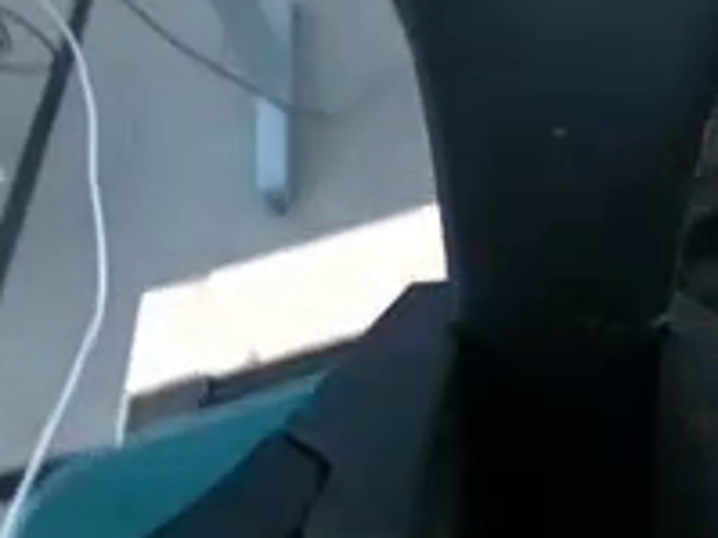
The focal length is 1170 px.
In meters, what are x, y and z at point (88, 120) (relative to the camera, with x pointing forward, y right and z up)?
(2.861, -0.650, 0.363)

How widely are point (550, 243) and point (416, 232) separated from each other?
73.5 cm

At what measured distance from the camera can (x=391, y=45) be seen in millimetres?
2582

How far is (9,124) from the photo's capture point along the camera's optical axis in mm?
3000

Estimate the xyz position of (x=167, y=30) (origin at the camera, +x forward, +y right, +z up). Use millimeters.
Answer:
(2994, -486, 614)

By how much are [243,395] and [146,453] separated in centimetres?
15.9

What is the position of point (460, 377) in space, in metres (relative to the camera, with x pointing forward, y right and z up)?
(0.091, 0.008, -0.008)

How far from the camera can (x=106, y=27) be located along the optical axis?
313.8 centimetres

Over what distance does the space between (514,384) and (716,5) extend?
33 mm

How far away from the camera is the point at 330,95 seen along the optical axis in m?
2.540

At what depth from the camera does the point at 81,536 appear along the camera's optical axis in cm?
63.3

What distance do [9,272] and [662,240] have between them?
2.604m

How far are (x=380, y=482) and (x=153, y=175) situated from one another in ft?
8.463

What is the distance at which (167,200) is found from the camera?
2515mm

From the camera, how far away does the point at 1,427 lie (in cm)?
225.5

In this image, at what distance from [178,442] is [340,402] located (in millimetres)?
551

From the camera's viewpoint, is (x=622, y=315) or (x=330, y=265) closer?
(x=622, y=315)

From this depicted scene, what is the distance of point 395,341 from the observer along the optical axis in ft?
0.306

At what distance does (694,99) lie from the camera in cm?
8.3
